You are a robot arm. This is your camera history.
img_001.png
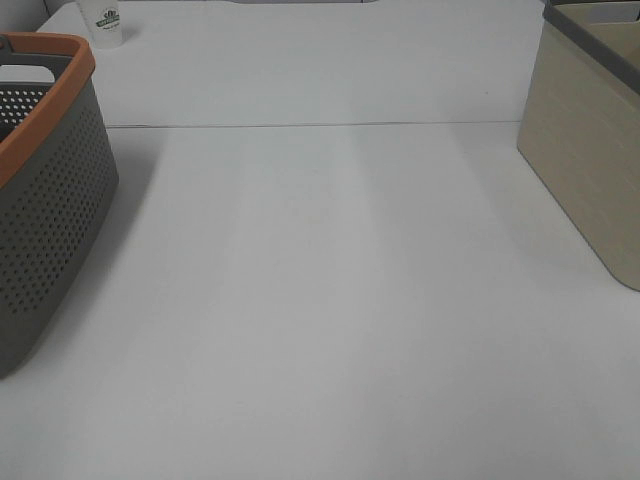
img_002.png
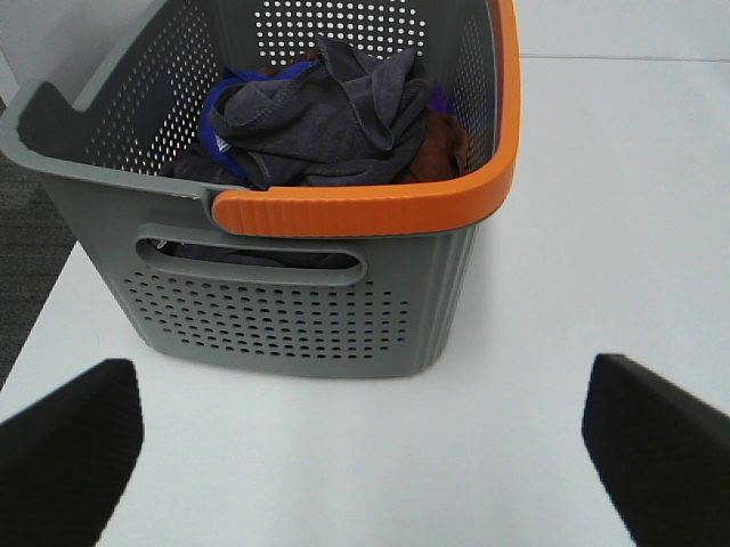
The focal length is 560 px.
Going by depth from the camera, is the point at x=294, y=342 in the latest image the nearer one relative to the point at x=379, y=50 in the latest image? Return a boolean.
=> True
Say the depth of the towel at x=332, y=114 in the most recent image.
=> Its depth is about 40 cm.
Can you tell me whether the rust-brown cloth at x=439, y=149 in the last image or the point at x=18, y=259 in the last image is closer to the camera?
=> Looks like the rust-brown cloth at x=439, y=149 in the last image.
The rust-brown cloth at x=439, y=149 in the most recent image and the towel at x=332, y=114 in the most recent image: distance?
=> I get 10 cm.
